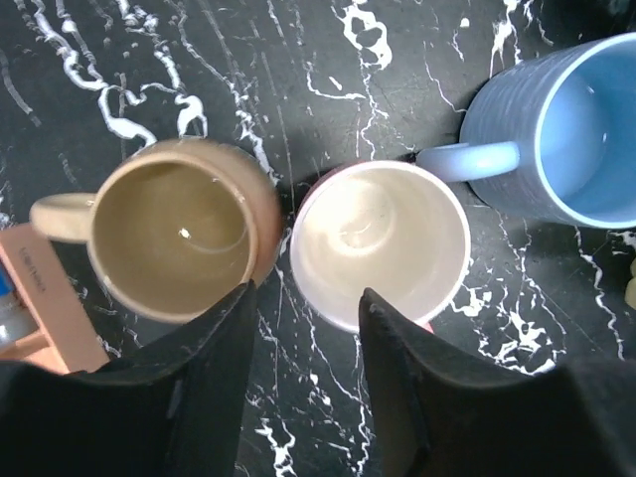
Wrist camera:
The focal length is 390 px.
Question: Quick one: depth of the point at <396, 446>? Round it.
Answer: around 3 inches

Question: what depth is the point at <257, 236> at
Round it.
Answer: around 7 inches

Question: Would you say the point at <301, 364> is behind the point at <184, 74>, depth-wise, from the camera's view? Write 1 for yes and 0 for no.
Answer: 1

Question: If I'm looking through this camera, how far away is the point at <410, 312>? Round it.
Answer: around 7 inches

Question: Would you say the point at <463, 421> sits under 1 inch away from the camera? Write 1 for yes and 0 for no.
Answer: 0

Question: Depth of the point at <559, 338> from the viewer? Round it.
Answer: around 12 inches

